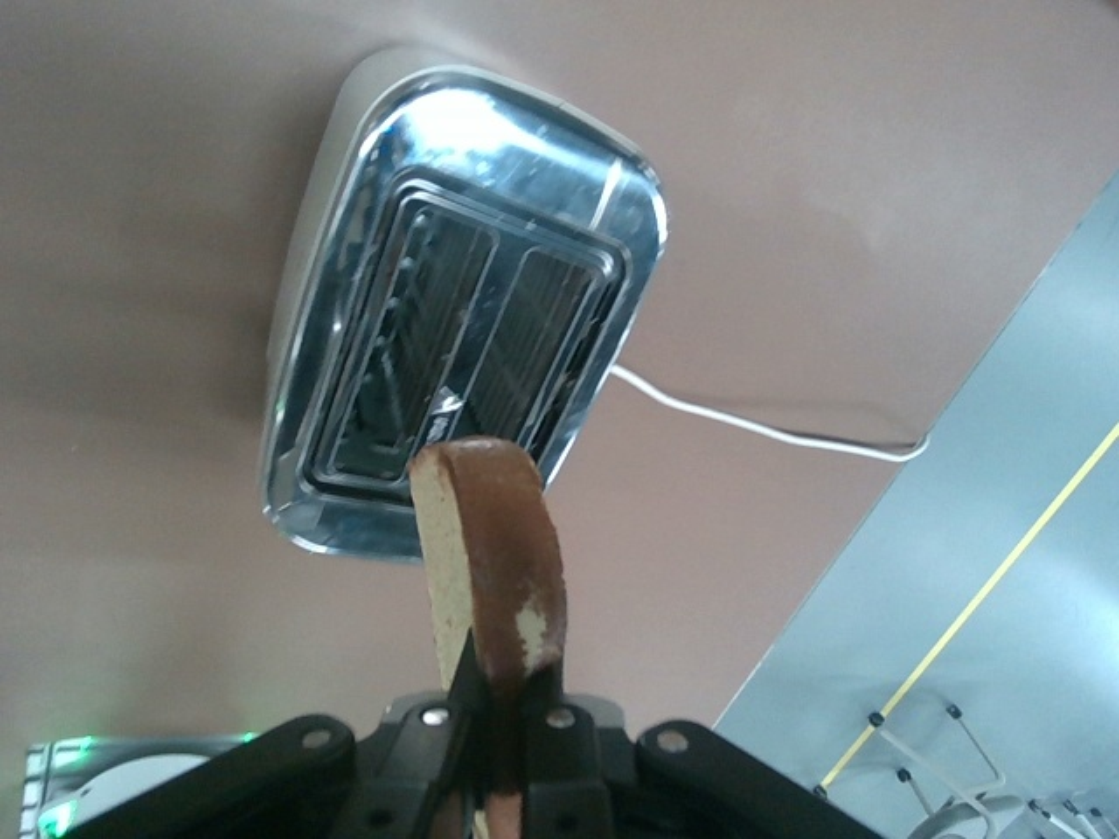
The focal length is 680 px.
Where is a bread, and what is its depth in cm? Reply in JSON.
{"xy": [486, 533], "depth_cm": 13.2}
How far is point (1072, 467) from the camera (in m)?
2.446
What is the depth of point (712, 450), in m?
0.662
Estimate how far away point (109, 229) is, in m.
0.408
